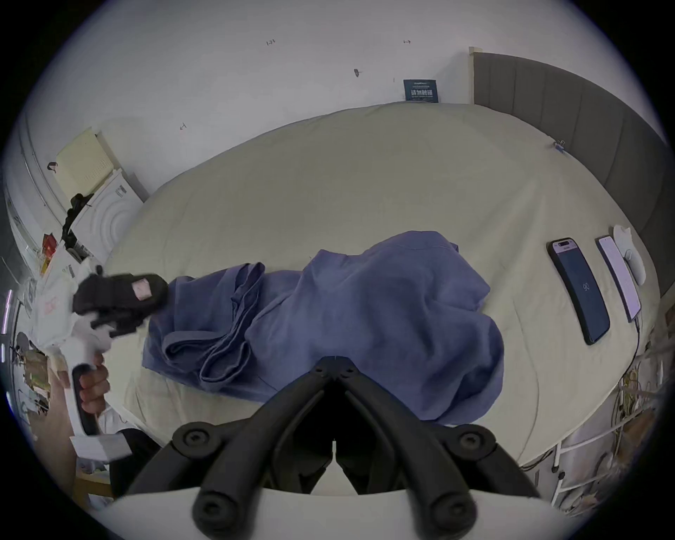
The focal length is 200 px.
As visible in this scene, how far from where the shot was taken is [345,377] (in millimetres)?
78

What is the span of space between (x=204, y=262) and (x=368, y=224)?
27.4 centimetres

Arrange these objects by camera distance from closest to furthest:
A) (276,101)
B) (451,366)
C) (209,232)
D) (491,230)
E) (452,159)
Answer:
(451,366)
(491,230)
(452,159)
(209,232)
(276,101)

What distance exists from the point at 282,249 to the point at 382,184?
7.26 inches

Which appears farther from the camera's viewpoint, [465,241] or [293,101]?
[293,101]

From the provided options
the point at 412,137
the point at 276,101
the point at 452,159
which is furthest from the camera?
the point at 276,101

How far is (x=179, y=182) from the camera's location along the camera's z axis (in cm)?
75.9

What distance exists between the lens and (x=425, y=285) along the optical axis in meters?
0.127

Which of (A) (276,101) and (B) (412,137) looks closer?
(B) (412,137)

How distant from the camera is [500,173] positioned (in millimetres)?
251

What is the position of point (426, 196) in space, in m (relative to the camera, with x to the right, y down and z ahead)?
(0.127, -0.107, 0.256)

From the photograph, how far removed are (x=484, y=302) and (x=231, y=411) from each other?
0.285 metres

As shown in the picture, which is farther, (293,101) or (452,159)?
(293,101)

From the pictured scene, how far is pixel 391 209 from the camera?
25.7 cm

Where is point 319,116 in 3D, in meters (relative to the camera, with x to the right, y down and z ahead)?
(-0.087, -0.727, 0.759)

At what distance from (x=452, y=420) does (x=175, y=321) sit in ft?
0.913

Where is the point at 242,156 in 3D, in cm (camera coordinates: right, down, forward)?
(-35.9, -42.7, 61.5)

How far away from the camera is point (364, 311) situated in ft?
0.412

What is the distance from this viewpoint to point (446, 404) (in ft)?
0.319

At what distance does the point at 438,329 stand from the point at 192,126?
4.448ft

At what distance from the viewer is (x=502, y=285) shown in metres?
0.162

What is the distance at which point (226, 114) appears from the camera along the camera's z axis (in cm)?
71.6

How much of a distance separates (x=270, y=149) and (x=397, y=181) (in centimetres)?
48.1
